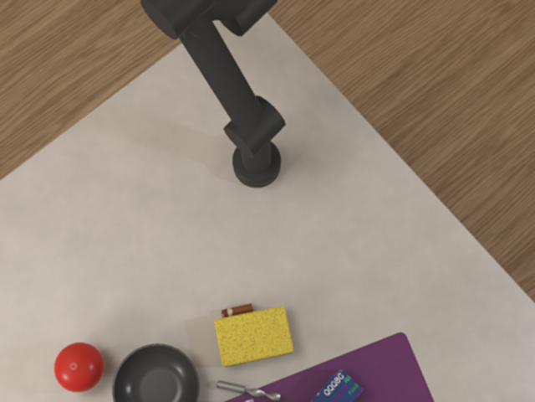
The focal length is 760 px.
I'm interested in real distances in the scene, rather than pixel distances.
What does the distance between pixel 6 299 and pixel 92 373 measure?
0.205 meters

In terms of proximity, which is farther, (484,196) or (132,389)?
(484,196)

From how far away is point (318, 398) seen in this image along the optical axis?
3.743 ft

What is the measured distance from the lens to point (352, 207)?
1.253 meters

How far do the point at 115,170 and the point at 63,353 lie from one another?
0.314 meters

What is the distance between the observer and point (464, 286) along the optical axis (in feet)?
4.003

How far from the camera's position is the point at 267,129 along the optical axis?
3.487ft

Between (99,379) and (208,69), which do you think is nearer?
(208,69)

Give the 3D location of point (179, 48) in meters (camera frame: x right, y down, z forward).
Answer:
(-0.154, -0.266, 1.324)

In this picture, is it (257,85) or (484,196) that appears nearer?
(257,85)

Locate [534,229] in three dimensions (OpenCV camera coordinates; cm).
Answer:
(67.8, 7.3, 192.6)

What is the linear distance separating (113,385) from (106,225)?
25.9 centimetres

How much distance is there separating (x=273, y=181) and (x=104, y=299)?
33.4 centimetres

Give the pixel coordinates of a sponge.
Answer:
(253, 336)

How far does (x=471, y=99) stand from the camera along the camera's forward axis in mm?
2013

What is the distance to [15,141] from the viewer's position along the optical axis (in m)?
1.990

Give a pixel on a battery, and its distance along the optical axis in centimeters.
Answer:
[236,311], 119.8 centimeters

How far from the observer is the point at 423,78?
2.028 metres

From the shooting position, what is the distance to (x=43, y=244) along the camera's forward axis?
1240 mm
